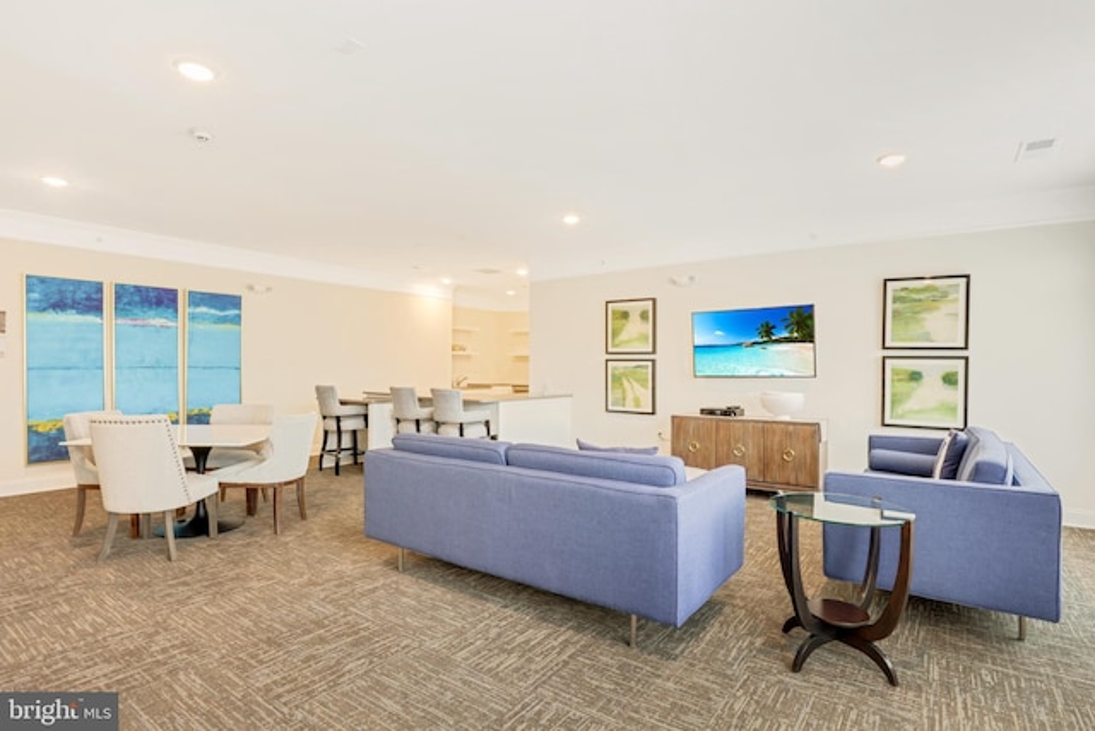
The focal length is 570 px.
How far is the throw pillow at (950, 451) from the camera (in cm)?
322.9
